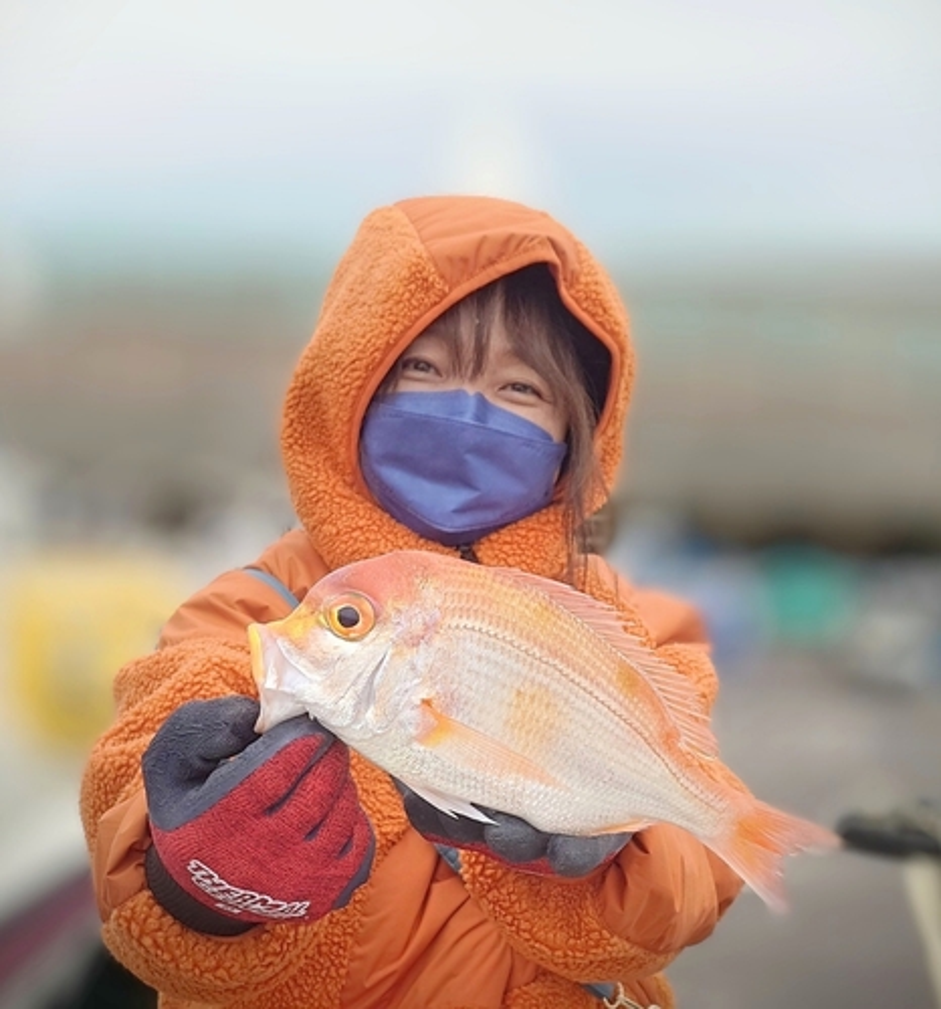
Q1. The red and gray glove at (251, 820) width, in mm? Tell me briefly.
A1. The red and gray glove at (251, 820): about 121 millimeters.

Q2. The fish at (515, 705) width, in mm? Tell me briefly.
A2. The fish at (515, 705): about 127 millimeters.

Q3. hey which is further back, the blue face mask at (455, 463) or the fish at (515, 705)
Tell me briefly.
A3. the blue face mask

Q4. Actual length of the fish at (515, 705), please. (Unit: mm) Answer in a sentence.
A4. I make the fish at (515, 705) about 312 millimeters.

